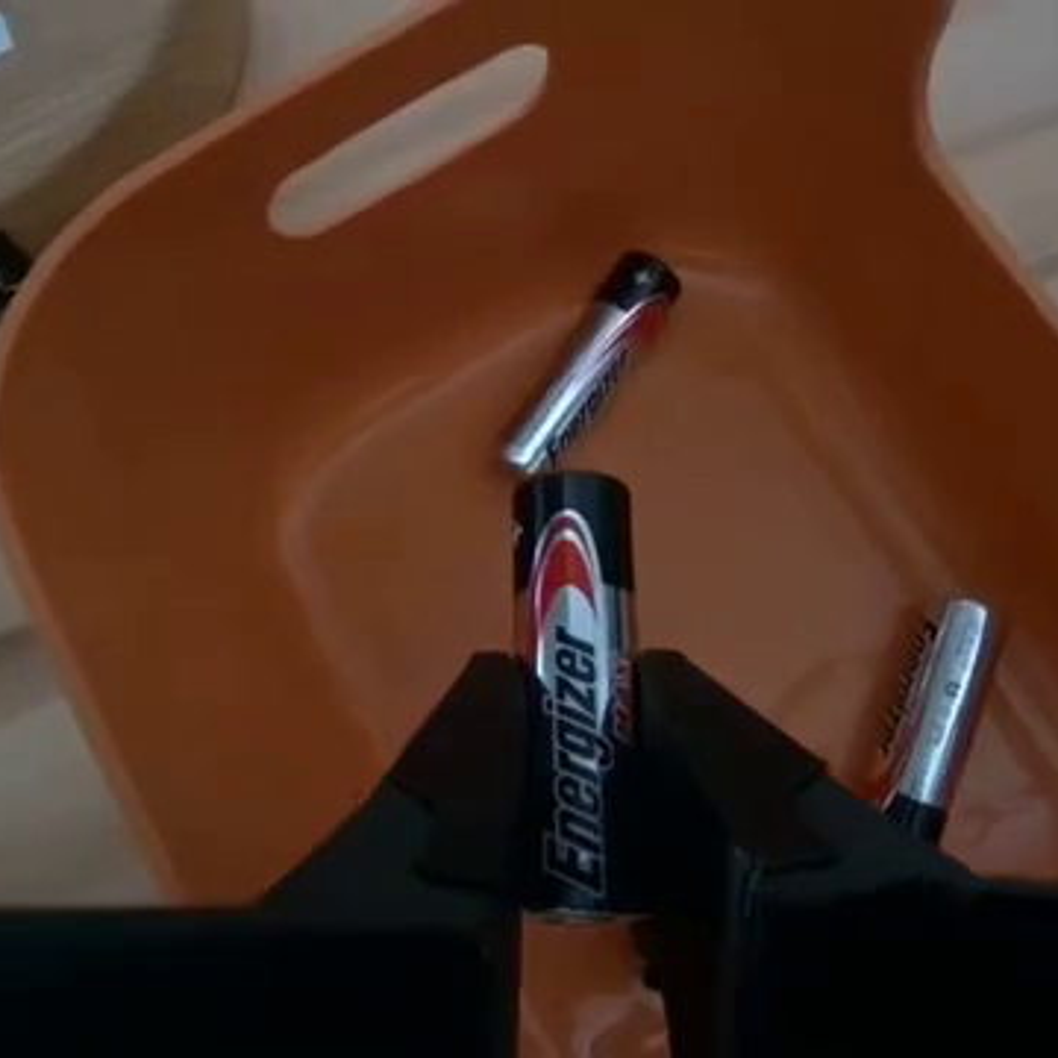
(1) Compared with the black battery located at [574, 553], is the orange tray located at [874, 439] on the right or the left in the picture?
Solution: right
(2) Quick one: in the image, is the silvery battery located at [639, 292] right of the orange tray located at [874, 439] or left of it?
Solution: left
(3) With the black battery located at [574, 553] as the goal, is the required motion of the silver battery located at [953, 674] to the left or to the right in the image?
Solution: left
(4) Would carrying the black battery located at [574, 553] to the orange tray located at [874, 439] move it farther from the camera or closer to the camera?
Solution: farther
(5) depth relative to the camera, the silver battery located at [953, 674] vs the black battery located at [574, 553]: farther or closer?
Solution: farther
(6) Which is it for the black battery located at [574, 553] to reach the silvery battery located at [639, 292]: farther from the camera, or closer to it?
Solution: farther
